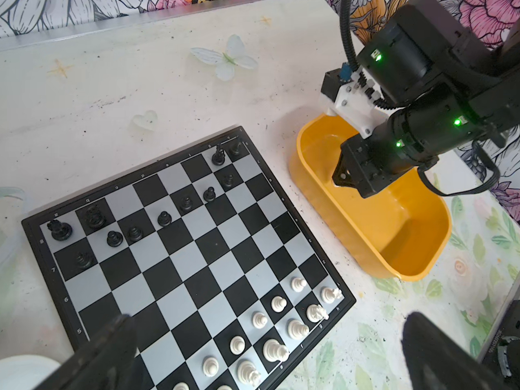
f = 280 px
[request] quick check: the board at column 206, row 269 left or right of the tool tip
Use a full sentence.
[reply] With respect to the fingers, the board at column 206, row 269 is located on the left.
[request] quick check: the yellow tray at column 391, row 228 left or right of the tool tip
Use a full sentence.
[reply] With respect to the fingers, the yellow tray at column 391, row 228 is located on the right.
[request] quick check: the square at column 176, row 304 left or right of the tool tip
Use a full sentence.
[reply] With respect to the fingers, the square at column 176, row 304 is located on the left.
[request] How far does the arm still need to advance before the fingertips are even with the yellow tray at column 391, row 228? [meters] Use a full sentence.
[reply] The approach depth from the fingertips to the yellow tray at column 391, row 228 is about 0.300 m.
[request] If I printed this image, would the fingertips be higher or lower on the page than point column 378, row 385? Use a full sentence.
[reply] In the image, the fingertips appear higher than point column 378, row 385.
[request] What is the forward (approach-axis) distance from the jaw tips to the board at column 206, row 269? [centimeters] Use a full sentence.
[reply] Measured along the approach axis, the fingertips are short of the board at column 206, row 269 by 18.3 cm.
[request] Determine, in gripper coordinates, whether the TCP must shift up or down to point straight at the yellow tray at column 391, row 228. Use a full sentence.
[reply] To aim directly at the yellow tray at column 391, row 228, the end effector must shift, in its own frame, down.
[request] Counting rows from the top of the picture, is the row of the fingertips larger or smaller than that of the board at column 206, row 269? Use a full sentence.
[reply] The row number is larger for the fingertips.
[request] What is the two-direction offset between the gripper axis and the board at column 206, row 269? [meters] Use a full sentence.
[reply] In gripper coordinates, pointing the fingers straight at the board at column 206, row 269 calls for a shift of 0.074 m to the left and 0.152 m down.
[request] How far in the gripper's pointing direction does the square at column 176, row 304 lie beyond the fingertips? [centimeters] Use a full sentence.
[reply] Projected onto the approach axis, the distance from the fingertips to the square at column 176, row 304 comes to 14.9 cm.
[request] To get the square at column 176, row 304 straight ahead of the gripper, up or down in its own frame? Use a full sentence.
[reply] To aim directly at the square at column 176, row 304, the end effector must shift, in its own frame, down.
